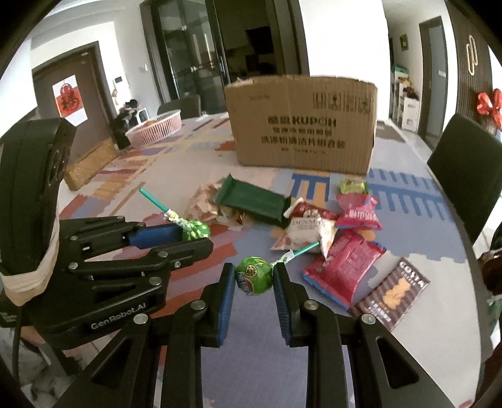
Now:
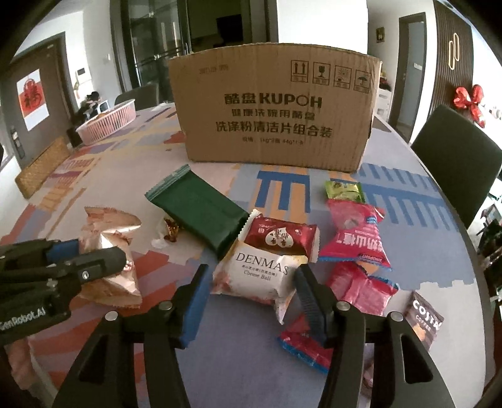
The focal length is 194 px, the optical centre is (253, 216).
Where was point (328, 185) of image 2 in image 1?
[343, 184]
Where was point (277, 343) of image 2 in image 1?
[301, 275]
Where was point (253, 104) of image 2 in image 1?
[288, 124]
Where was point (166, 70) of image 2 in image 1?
[201, 81]
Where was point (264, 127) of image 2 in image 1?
[296, 141]
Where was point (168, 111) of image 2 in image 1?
[213, 123]
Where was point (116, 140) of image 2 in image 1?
[167, 145]
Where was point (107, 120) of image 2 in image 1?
[156, 127]
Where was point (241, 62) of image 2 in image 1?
[279, 94]
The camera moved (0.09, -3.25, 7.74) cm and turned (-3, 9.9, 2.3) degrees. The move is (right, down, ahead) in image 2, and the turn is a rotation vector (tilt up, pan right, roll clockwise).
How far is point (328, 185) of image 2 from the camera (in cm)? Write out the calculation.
In image 1: (343, 184)
Lens distortion: too large to triangulate
Depth ≈ 18.9 cm
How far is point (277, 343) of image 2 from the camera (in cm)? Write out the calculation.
In image 1: (301, 275)
Lens distortion: too large to triangulate
Depth ≈ 10.3 cm
